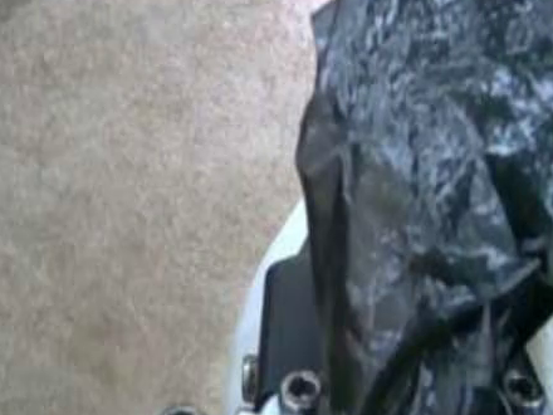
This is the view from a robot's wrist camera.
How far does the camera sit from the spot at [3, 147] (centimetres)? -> Somewhere near 56.5 cm.
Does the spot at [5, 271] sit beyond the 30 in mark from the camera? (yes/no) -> No.
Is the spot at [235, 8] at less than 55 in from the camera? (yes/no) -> Yes.
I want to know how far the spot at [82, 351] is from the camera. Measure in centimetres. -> About 49.0 cm from the camera.
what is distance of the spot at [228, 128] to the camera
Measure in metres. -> Its depth is about 0.636 m.
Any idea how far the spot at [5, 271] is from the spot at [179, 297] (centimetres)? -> Just about 13.8 cm.
